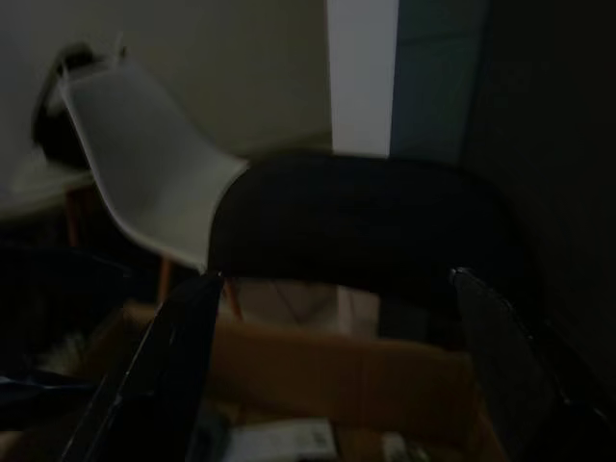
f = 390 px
Q1. Depth to point (x=274, y=266), please. Use metres.
A1. 0.546 metres

Q2. Of point (x=354, y=70) and point (x=545, y=387), which lies nearer to the camera?
A2. point (x=545, y=387)

Q3. Find the distance between point (x=350, y=50) and the camera. Use metres.
A3. 0.498 metres

Q4. From where the camera stands, is point (x=337, y=423) or point (x=382, y=56) closer?
A4. point (x=382, y=56)

Q5. point (x=374, y=217) further than 0.29 metres from cam
A5. yep

